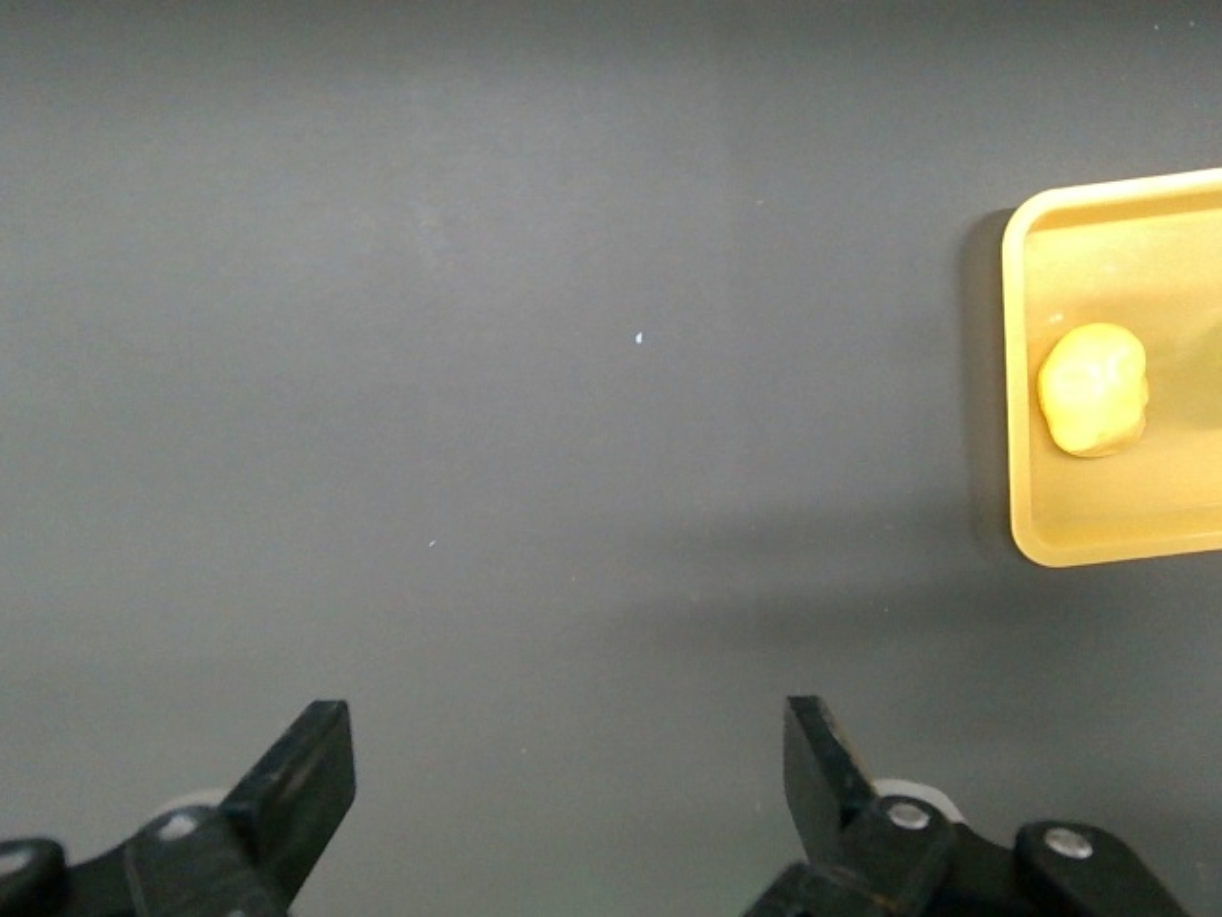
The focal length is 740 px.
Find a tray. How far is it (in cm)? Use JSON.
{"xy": [1108, 551], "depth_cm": 52.4}
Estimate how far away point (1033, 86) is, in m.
0.502
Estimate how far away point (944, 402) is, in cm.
53.0
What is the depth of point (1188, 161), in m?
0.509
